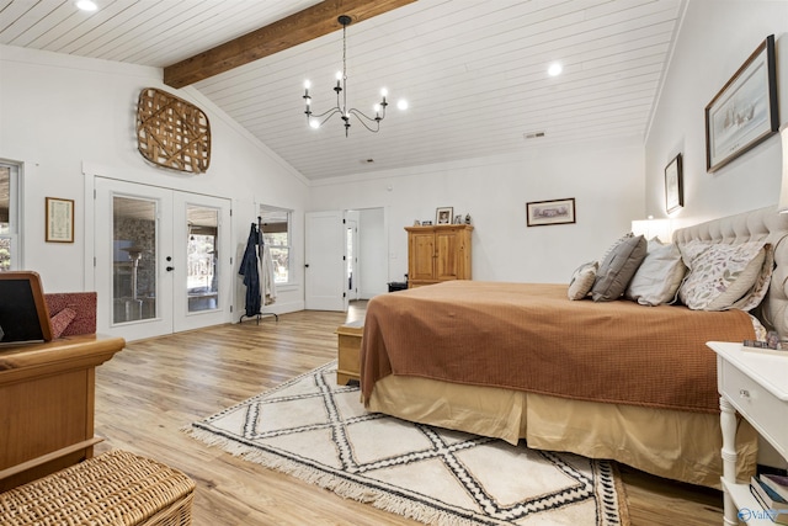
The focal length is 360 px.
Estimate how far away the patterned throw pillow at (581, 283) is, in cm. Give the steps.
Opposite edges: (593, 260), (576, 300)
True span ≈ 24.2 cm
Span in the image = √((593 − 576)² + (300 − 260)²) = 43 px
Depth = focal length × true span / span in the image = 360 × 24.2 / 43 = 202.6 cm
